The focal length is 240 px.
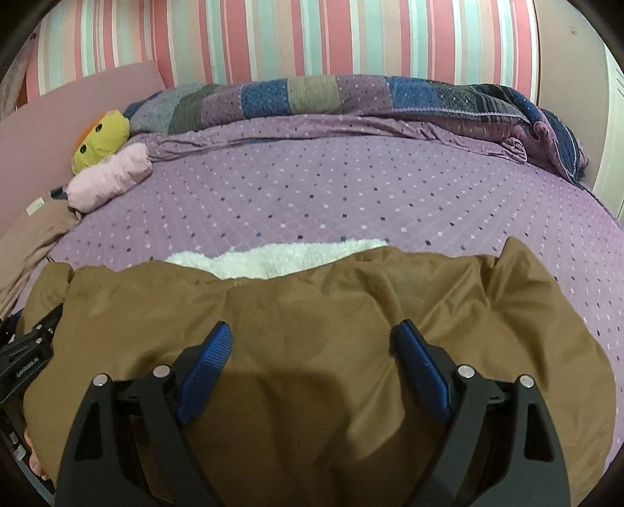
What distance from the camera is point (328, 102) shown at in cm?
62.0

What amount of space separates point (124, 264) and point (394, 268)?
346mm

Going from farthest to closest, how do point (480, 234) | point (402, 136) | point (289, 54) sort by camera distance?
point (289, 54)
point (402, 136)
point (480, 234)

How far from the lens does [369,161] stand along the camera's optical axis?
1.561 ft

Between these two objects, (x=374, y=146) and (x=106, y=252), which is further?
(x=374, y=146)

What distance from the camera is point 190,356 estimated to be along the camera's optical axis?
0.08m

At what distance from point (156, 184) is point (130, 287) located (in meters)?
0.48

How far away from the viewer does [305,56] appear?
87.7 cm

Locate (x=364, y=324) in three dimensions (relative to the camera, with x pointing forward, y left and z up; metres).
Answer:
(0.117, -0.026, -0.034)

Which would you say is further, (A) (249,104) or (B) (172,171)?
(A) (249,104)

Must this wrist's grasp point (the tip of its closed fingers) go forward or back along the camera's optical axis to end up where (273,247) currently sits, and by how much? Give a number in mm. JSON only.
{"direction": "forward", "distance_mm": 119}

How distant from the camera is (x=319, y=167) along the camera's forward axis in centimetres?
45.9

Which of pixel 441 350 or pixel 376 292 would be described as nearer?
pixel 441 350

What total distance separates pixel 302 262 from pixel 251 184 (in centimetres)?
26.8

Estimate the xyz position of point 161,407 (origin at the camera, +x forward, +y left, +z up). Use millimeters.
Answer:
(49, 44, -44)

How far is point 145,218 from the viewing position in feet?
1.18

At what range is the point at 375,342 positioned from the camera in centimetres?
10.9

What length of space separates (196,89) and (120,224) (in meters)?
0.83

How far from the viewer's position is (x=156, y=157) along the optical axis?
0.65 metres

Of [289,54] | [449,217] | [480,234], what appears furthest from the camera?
[289,54]

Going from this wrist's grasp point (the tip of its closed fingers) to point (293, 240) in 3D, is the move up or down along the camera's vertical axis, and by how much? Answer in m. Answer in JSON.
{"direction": "up", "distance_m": 0.056}

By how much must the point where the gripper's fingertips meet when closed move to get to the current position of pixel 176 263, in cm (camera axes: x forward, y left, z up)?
(6.5, 12.5, 3.0)

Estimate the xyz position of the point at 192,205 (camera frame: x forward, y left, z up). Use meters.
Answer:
(0.381, 0.211, 0.090)

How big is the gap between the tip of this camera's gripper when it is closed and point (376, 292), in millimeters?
39

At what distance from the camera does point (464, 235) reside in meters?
0.28

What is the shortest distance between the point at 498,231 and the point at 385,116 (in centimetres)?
51.1

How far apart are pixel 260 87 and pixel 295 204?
0.58 m
